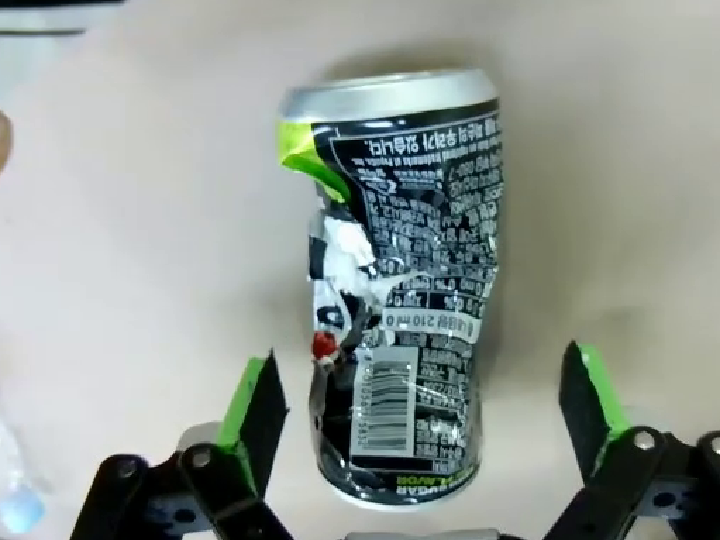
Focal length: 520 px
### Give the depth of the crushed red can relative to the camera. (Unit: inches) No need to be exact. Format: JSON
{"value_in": null}

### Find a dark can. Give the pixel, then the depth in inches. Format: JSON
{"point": [396, 289], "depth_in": 4}

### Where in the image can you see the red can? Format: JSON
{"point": null}

